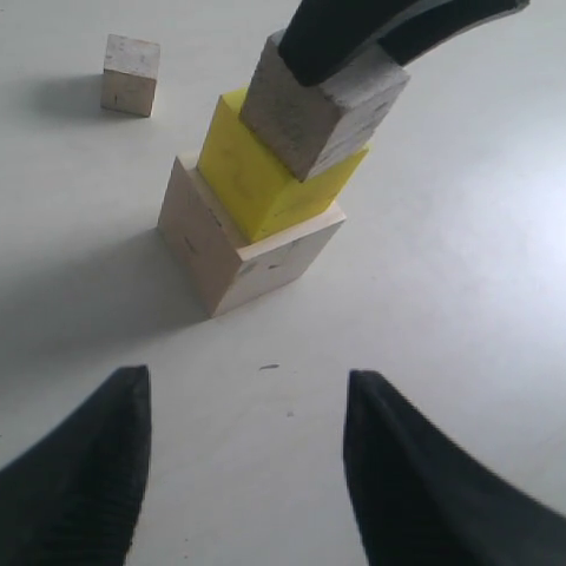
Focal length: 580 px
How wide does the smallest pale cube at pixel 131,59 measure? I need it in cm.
Approximately 3.7 centimetres.
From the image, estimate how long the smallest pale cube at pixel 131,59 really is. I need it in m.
About 0.053 metres, I think.
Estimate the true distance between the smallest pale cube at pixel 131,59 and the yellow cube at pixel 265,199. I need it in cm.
I get 20.0 centimetres.
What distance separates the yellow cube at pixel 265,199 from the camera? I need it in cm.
Estimated at 29.6 centimetres.
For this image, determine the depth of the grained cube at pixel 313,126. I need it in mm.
Somewhere near 256 millimetres.
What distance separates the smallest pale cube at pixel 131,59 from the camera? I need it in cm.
I'd say 42.9 centimetres.
